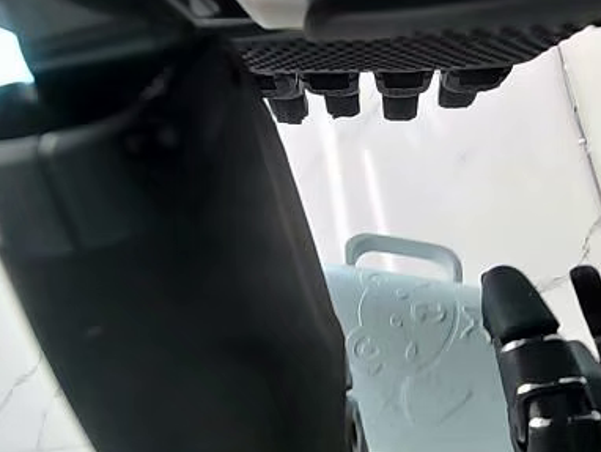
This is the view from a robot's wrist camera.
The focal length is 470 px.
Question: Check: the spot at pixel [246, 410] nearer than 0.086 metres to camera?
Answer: Yes.

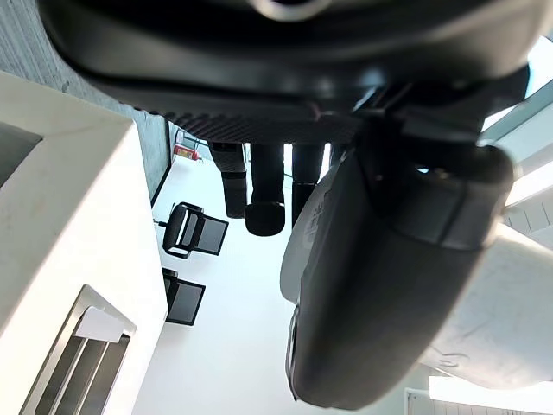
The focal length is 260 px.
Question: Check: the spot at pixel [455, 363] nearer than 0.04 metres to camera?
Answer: No.

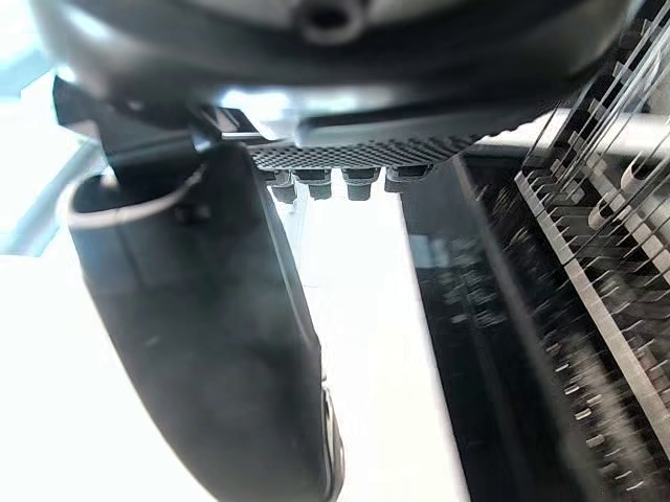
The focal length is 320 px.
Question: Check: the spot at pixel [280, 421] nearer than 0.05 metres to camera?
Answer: No.

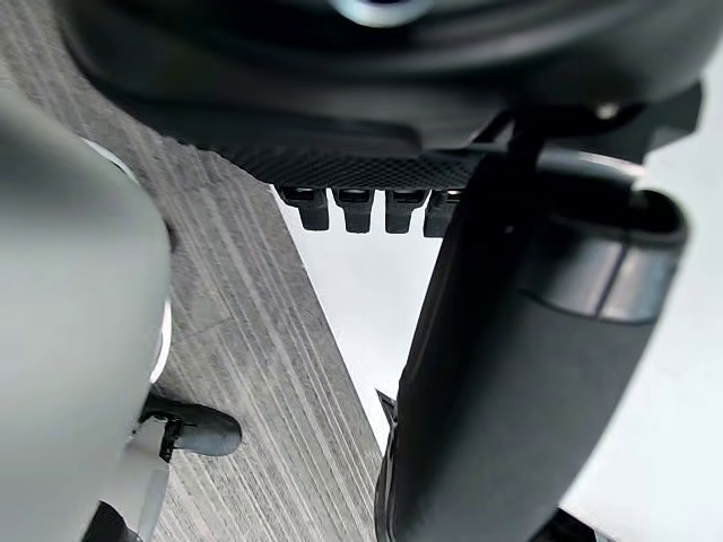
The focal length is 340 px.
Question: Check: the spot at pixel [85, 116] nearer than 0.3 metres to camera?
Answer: No.

